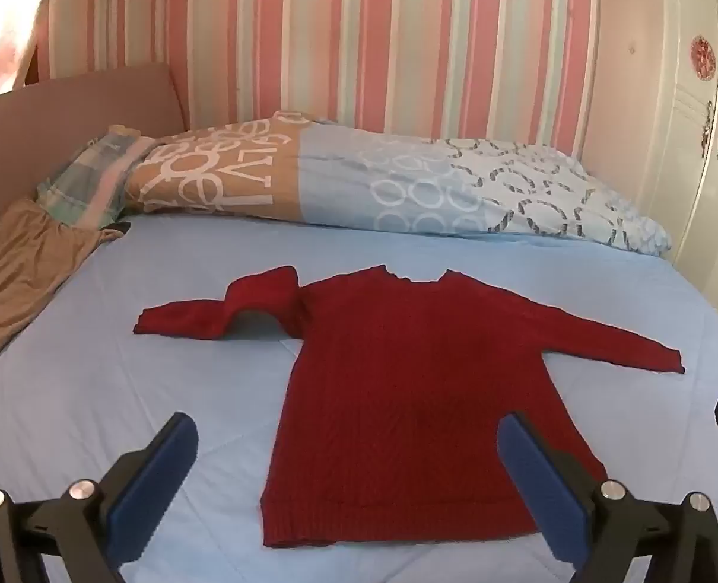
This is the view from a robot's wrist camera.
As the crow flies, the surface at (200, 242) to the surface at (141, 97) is 110.1 centimetres.
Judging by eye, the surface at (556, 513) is 6.5 centimetres from the camera.
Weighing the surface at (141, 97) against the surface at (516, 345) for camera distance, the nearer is the surface at (516, 345).
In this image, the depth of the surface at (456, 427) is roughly 44.4 centimetres.
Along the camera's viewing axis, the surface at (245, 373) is 51.6 centimetres out.
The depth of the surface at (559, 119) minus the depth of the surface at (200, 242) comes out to 71.7 centimetres.
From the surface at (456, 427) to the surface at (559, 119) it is 185.0 centimetres.
